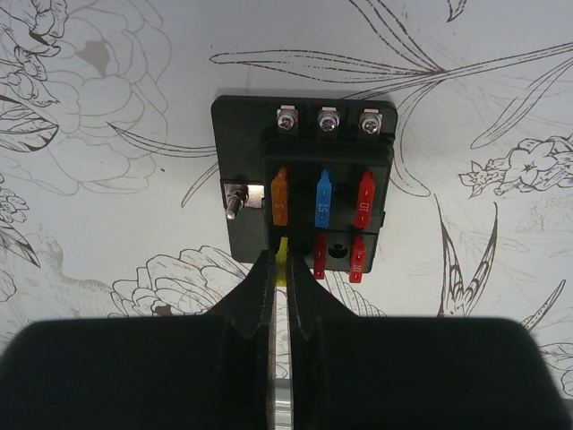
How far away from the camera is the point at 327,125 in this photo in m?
0.13

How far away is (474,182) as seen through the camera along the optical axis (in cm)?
14.5

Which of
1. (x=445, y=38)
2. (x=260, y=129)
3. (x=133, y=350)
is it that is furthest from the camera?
(x=260, y=129)

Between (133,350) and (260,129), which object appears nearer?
(133,350)

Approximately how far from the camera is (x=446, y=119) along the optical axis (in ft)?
0.43

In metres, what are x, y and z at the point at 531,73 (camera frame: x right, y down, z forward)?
(0.083, -0.048, 0.118)

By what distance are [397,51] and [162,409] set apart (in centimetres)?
12.5

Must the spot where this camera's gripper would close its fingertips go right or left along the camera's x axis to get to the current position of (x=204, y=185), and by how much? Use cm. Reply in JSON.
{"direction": "left", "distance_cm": 3.2}

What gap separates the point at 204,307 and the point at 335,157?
0.460ft

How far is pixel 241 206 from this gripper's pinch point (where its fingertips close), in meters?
0.03

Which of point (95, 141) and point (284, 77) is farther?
point (95, 141)

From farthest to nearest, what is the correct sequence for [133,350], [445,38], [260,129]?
[260,129] → [445,38] → [133,350]

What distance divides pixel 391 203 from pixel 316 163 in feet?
0.16

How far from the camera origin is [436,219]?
15.8 centimetres

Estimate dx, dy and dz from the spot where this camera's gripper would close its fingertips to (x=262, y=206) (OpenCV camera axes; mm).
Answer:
(-4, -22, 5)

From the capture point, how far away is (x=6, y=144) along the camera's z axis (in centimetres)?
16.3

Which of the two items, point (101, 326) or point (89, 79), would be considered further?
point (89, 79)

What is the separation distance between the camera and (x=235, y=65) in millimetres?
129

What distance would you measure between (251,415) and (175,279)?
0.15m

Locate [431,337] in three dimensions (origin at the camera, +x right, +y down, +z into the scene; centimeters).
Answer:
(1.4, 1.2, 3.3)

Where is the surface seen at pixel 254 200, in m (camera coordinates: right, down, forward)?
(-0.014, -0.007, 0.155)

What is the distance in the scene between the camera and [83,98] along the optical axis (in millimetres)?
144

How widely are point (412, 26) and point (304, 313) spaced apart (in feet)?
0.32

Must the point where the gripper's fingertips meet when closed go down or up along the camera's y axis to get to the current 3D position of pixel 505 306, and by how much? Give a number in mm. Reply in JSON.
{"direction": "down", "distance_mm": 30}

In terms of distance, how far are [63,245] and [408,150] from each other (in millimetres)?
192

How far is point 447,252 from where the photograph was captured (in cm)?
16.8

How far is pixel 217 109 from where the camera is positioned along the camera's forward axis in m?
0.14
